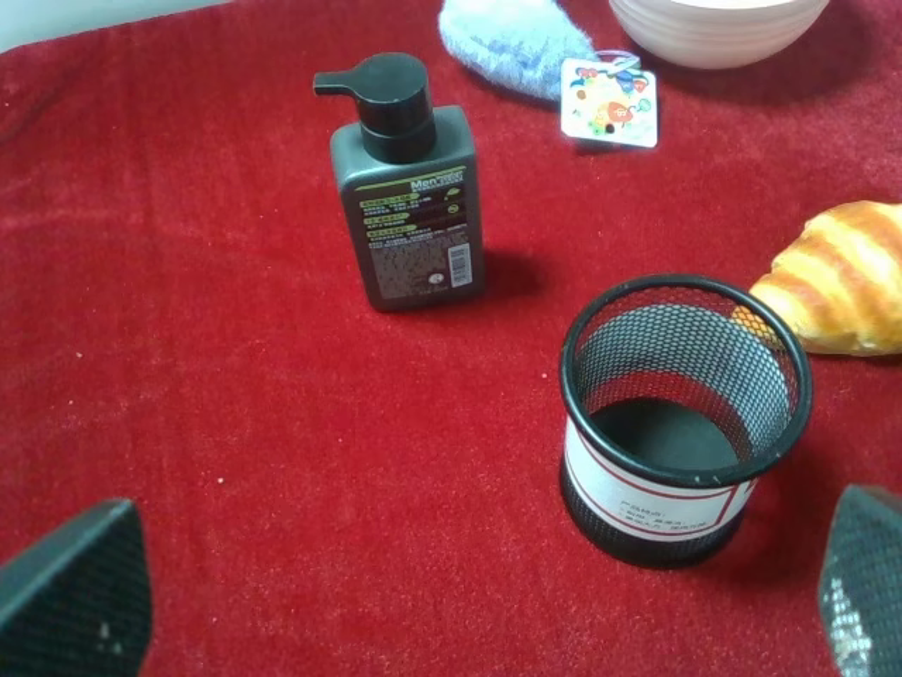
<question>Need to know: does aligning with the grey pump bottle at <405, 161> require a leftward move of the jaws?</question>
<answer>Yes.</answer>
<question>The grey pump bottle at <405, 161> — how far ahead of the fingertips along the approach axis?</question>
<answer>0.277 metres.</answer>
